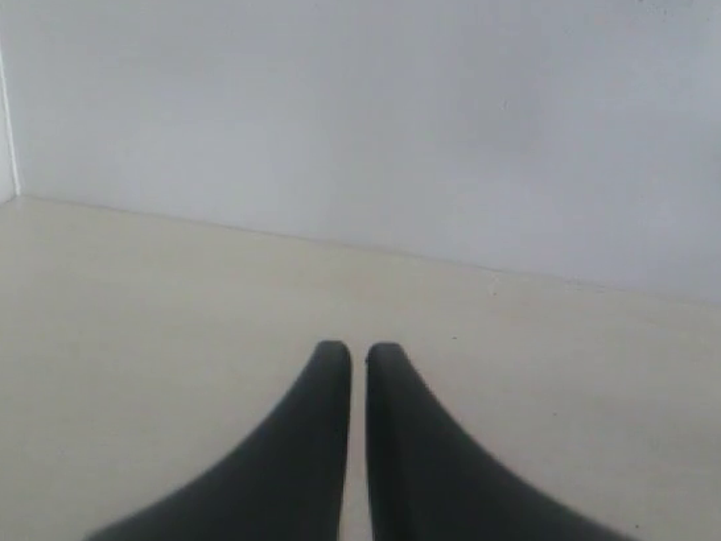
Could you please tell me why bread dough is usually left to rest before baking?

Resting gives the yeast time to produce gas, which makes the dough rise and the bread lighter.

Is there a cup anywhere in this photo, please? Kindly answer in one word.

No

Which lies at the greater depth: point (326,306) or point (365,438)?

Point (326,306)

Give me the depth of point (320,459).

3.0 inches

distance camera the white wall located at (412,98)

23.9 inches

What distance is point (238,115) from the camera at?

25.6 inches

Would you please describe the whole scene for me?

Two dark, blurry gripper fingers reach in from the bottom edge of the photo, close together at their tips. Beyond them is a pale beige, mostly bare surface. A plain whitish wall rises behind it.

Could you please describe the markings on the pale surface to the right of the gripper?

It is mostly plain, with a few tiny dark specks scattered on it.

